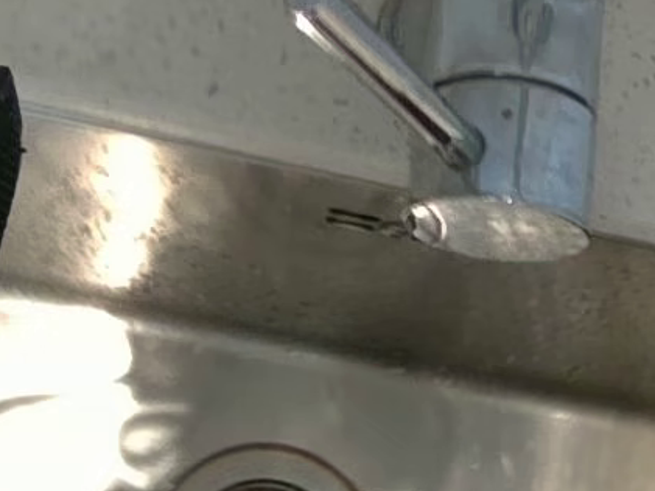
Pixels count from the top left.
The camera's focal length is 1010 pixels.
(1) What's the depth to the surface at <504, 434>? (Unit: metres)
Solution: 0.544
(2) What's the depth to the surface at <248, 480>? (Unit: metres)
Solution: 0.513
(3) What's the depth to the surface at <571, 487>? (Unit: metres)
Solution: 0.536
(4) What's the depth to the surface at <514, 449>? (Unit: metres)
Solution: 0.542
